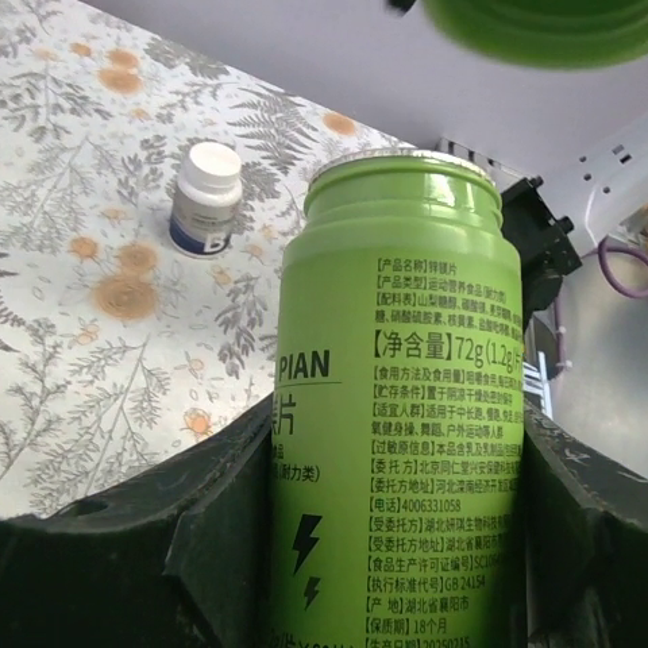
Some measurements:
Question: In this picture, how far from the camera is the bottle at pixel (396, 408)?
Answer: 9.3 centimeters.

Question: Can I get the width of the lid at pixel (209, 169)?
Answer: 4.3 centimeters.

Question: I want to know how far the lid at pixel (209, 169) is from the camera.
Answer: 43.2 centimeters.

